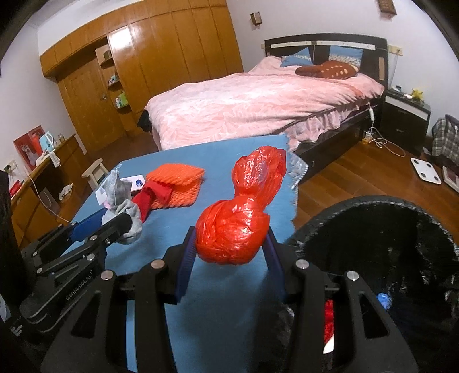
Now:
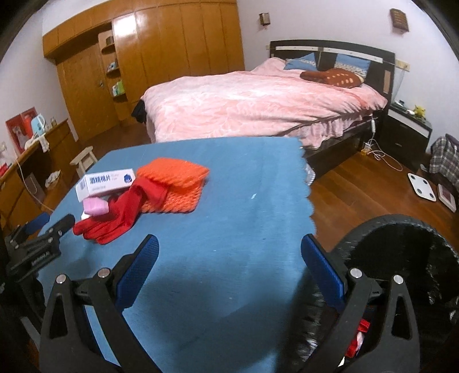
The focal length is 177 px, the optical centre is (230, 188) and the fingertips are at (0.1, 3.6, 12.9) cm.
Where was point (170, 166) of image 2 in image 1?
[173, 169]
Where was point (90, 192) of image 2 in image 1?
[108, 196]
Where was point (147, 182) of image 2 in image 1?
[155, 184]
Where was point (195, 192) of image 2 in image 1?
[194, 189]
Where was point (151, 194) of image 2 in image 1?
[159, 193]
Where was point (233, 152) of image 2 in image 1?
[228, 153]
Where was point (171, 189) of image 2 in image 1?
[174, 188]
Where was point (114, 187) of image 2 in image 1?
[128, 191]
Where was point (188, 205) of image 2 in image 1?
[188, 200]
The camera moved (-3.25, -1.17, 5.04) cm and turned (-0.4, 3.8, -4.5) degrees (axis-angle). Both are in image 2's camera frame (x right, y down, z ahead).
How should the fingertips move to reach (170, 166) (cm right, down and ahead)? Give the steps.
Same point in image 1: (173, 169)
Lens distortion: small
Corrected for the turn = (173, 169) rotated by (0.4, -3.8, 4.5) degrees = (161, 162)
Shift in x = 161 - 170 = -9 px, too small to triangulate
Estimated depth ≈ 27.3 cm
Right of the camera ≈ -9.7 cm
Down from the camera ≈ -3.6 cm
Offset = (right, down, depth) - fingertips = (-9.7, -3.6, 27.3) - (0.1, 3.6, 12.9) = (-9.8, -7.2, 14.4) cm
Between the fingers? no
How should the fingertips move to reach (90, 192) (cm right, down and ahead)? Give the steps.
Same point in image 1: (108, 196)
Lens distortion: too large to triangulate
Estimated depth ≈ 19.7 cm
Right of the camera ≈ -20.4 cm
Down from the camera ≈ 0.7 cm
Offset = (right, down, depth) - fingertips = (-20.4, 0.7, 19.7) - (0.1, 3.6, 12.9) = (-20.5, -2.9, 6.8) cm
Between the fingers? no
